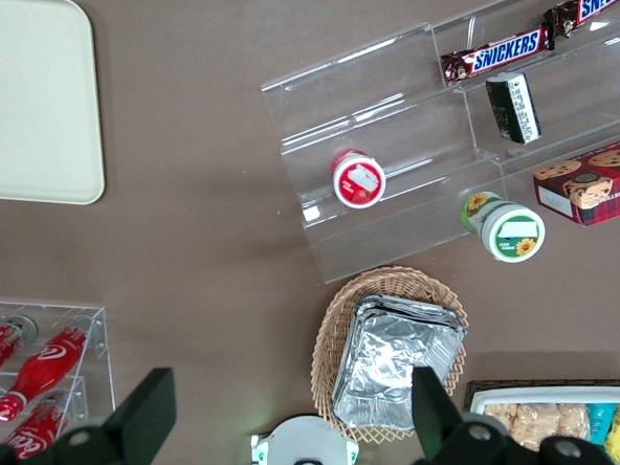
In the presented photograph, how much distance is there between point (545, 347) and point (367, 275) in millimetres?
331

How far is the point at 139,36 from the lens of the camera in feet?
1.686

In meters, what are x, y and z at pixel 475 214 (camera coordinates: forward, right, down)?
(0.423, 0.171, -0.019)

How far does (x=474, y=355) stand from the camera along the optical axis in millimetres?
672

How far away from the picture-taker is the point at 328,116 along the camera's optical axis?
54.7cm

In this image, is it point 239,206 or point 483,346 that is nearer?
point 239,206

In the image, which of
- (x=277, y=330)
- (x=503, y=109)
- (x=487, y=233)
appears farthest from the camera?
(x=277, y=330)

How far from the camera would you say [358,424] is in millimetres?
605

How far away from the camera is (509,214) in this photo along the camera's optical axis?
367 mm

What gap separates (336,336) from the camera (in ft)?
2.064

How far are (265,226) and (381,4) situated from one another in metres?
0.325

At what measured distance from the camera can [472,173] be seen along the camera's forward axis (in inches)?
21.51

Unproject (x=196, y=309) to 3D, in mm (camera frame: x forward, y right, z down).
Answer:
(640, -173, 117)

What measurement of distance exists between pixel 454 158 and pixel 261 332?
1.274 ft

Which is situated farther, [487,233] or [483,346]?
[483,346]

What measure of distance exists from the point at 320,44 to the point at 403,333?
1.290 feet

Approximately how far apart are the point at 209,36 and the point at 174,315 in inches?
15.74

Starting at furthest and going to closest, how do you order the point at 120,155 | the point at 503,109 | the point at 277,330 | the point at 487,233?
the point at 277,330 > the point at 120,155 > the point at 503,109 > the point at 487,233

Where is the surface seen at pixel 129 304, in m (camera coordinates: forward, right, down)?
(0.637, -0.271, 0.108)

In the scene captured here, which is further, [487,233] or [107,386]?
[107,386]

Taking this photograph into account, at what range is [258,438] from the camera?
0.704m

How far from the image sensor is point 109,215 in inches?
23.24

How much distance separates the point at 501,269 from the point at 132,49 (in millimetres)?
590
